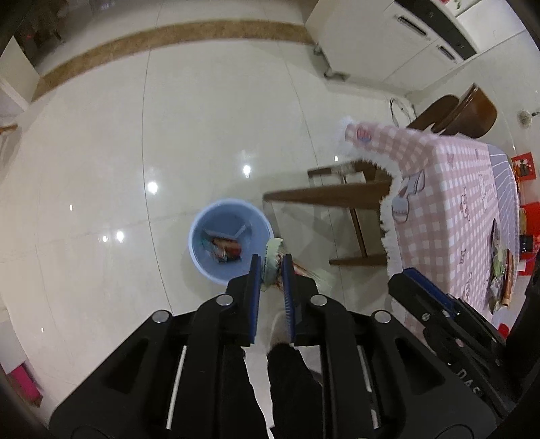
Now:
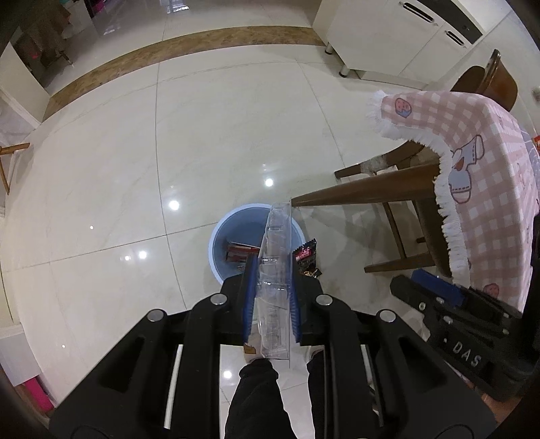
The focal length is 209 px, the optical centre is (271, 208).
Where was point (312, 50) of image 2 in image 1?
[300, 49]
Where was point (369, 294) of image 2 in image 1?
[333, 284]
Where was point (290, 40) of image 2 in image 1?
[280, 37]
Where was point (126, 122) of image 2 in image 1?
[114, 109]
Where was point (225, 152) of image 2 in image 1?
[206, 145]
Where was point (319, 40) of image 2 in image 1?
[310, 39]
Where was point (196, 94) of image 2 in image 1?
[183, 86]
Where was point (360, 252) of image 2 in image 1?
[326, 246]
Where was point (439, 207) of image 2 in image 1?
[382, 222]
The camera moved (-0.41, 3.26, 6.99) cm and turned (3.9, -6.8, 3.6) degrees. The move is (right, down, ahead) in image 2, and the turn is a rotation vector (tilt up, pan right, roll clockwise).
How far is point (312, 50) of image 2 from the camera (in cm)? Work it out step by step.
Match in image 1: (300, 49)
Lens distortion: too large to triangulate
Estimated depth ≈ 104.4 cm
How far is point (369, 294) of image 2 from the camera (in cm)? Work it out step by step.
Match in image 1: (333, 284)
Lens distortion: too large to triangulate
Estimated depth ≈ 79.3 cm
